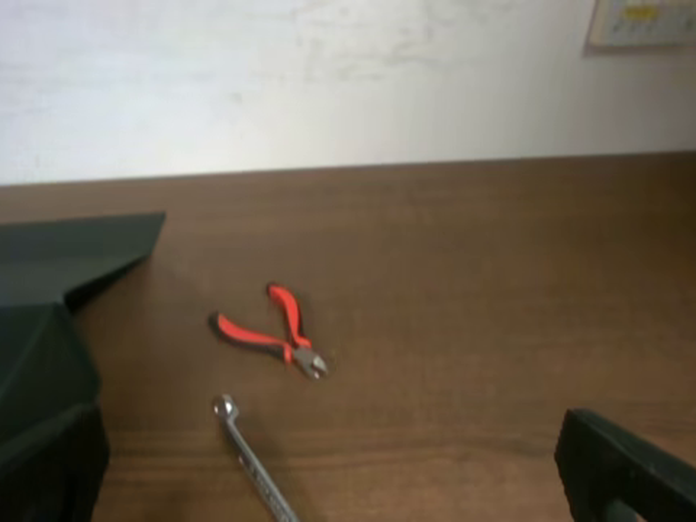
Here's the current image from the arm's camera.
Fingertips: closer than 60 centimetres to the thin metal wrench near (224, 405)? Reply YES or NO.
=> YES.
Do I correct left or right to get aligned with the pliers near (292, 350)?
=> Left.
Guess how far the pliers near (292, 350) is from the lens. Measure in cm.
=> ~35.4 centimetres.
